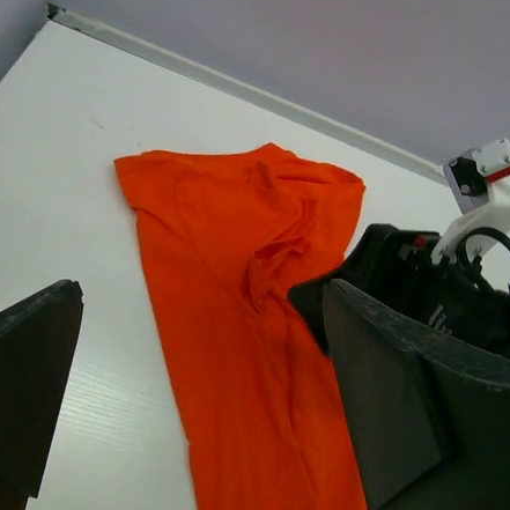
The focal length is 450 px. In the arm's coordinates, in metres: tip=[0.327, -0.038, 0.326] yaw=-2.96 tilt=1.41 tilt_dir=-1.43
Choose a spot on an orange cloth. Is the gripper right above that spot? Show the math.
Orange cloth: pixel (238, 227)
Going straight down, the gripper lands at: (127, 419)
Error right in the image ≈ 0.104 m
Error up in the image ≈ 0.208 m
Image right, in the arm's axes = (cos(yaw), sin(yaw)) = (cos(-2.96), sin(-2.96)) = (-0.984, -0.181)
Image up, in the arm's axes = (-sin(yaw), cos(yaw)) = (0.181, -0.984)
Move = error right × image right + error up × image up = 0.104 × (-0.984, -0.181) + 0.208 × (0.181, -0.984) = (-0.065, -0.223) m
Target = tip + move = (0.327, -0.038) + (-0.065, -0.223) = (0.262, -0.261) m
Distance to move = √((-0.065)² + (-0.223)²) = 0.232 m
Lined up (within 0.02 m)? 0.232 ≥ 0.02, so no
